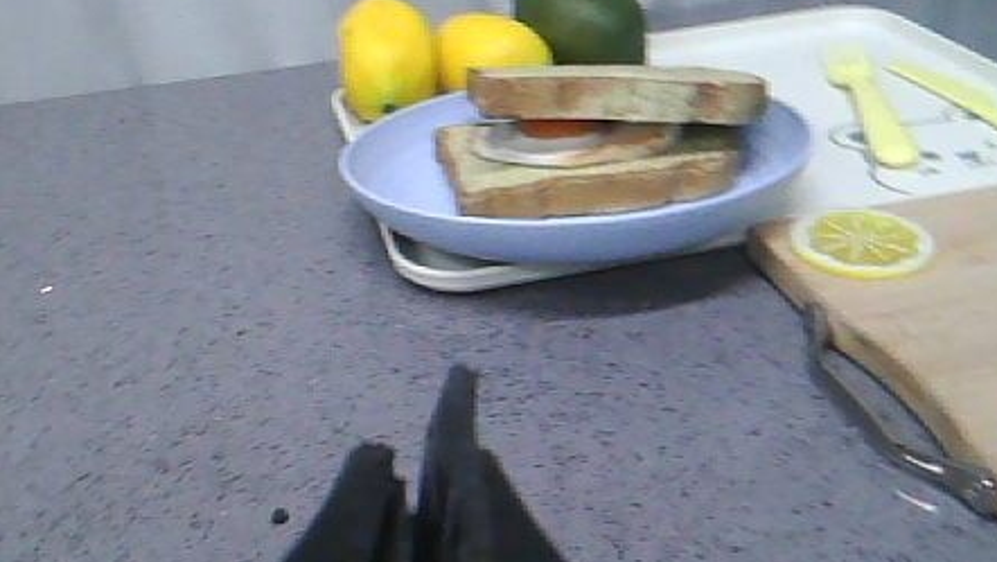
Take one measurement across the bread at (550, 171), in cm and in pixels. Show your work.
Physical size ~ 13.6 cm
Edge pixels: (445, 171), (736, 171)
Apparent size = 736 - 445 = 291 px
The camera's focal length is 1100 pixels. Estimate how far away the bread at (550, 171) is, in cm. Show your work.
Distance from the camera = focal length * physical size / apparent size = 1100 * 13.6 / 291 = 51.4 cm
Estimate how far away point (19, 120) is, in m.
0.734
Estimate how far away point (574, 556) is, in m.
0.353
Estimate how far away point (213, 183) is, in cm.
62.5
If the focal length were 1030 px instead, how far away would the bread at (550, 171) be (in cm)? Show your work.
Distance from the camera = focal length * physical size / apparent size = 1030 * 13.6 / 291 = 48.1 cm
